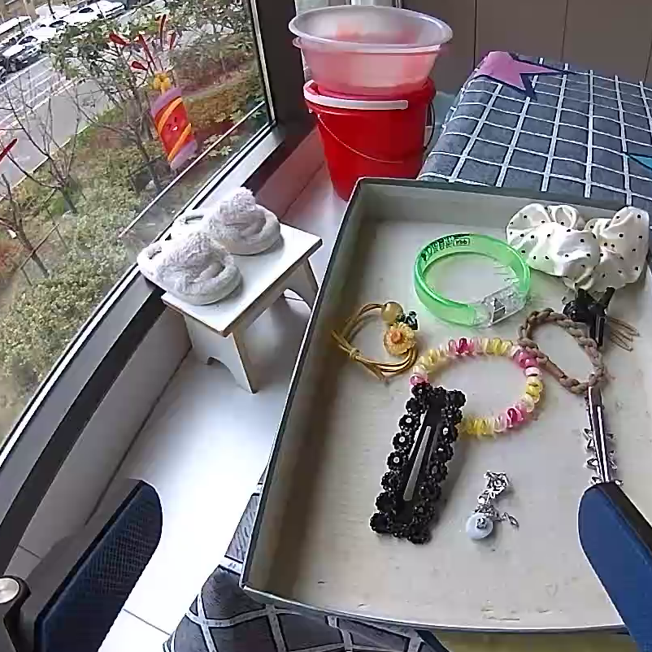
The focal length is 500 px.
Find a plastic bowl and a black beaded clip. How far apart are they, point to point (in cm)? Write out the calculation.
Plastic bowl: at (361, 49), depth ≈ 95.7 cm
Black beaded clip: at (433, 413), depth ≈ 24.9 cm
Difference across the image ≈ 66.6 cm
Depth difference = 95.7 - 24.9 = 70.8 cm
Total distance = √(difference across the image² + depth difference²) = √(66.6² + 70.8²) = 97.2 cm
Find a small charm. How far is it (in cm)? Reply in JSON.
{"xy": [487, 515], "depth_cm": 22.1}
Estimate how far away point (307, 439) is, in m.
0.25
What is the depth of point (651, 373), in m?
0.27
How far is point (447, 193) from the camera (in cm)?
35.6
